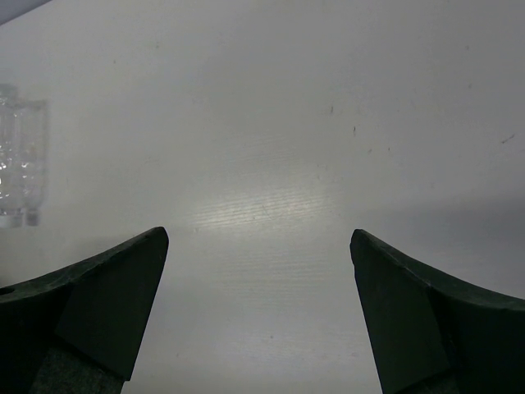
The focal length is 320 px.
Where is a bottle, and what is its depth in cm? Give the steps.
Location: (24, 157)
Edges: (30, 101), (35, 225)
Size in the image = sqrt((35 - 30)**2 + (225 - 101)**2) = 124 px
Actual size ~ 21.4 cm
Distance from the camera = focal length * actual size / size in the image = 320 * 21.4 / 124 = 55.2 cm
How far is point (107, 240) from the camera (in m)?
0.486
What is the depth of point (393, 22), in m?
0.347
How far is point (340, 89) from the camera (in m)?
0.367
